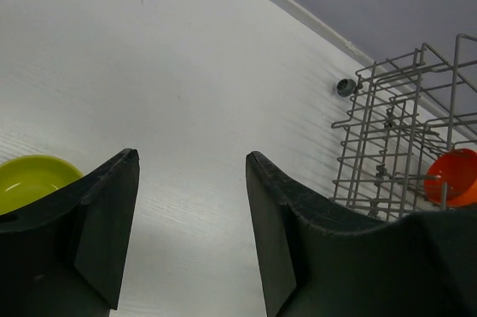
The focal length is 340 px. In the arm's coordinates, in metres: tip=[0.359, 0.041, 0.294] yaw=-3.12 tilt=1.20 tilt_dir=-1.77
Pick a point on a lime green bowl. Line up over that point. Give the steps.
Lime green bowl: at (20, 181)
Spot straight below the gripper: (87, 185)
Gap right in the image ≈ -0.069 m
Gap up in the image ≈ 0.002 m
Image right, in the arm's axes = (cos(yaw), sin(yaw)) = (cos(-3.12), sin(-3.12)) = (-1.000, -0.022)
Image up, in the arm's axes = (-sin(yaw), cos(yaw)) = (0.022, -1.000)
Move = gap right × image right + gap up × image up = -0.069 × (-1.000, -0.022) + 0.002 × (0.022, -1.000) = (0.069, 0.000) m
Goal = tip + move = (0.359, 0.041) + (0.069, 0.000) = (0.428, 0.041) m
Distance to move = √(0.069² + 0.000²) = 0.069 m
Lined up before moving (within 0.02 m)? 0.069 ≥ 0.02, so no
